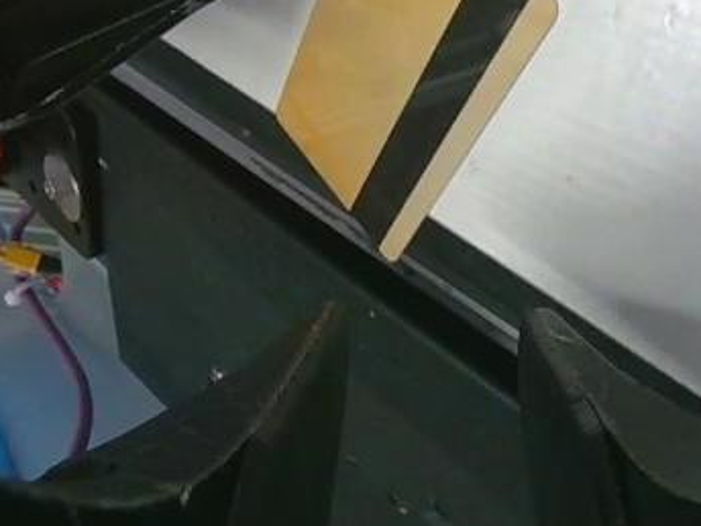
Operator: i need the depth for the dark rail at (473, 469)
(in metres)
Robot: about 0.209 metres
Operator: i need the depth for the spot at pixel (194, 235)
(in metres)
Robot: about 0.284 metres
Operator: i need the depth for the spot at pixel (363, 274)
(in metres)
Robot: about 0.222 metres
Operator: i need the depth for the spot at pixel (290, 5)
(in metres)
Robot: about 0.199 metres
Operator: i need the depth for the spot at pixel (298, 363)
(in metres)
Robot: about 0.111 metres
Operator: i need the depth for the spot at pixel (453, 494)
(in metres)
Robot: about 0.220 metres
